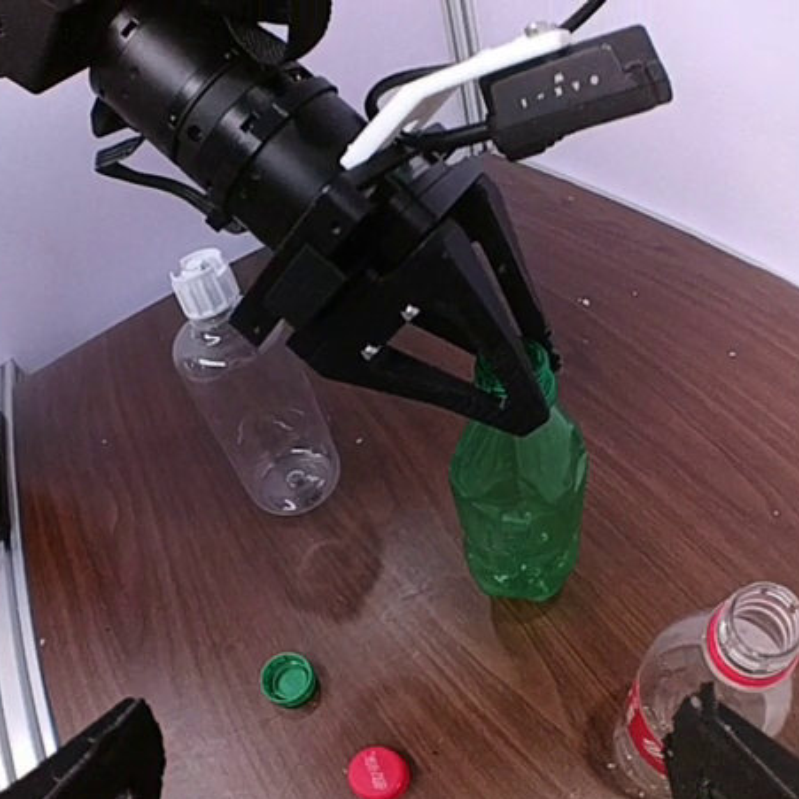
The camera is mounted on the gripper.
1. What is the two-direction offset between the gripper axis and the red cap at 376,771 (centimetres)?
left: 1.7; down: 17.8
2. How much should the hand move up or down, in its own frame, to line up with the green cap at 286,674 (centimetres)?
down: 17.4
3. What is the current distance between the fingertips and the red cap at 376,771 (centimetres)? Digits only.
21.0
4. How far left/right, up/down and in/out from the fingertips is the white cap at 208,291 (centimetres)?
left: 10.7; up: 3.0; forward: 23.9
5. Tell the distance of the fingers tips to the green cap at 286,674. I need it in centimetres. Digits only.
25.5
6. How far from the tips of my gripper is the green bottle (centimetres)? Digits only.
16.0
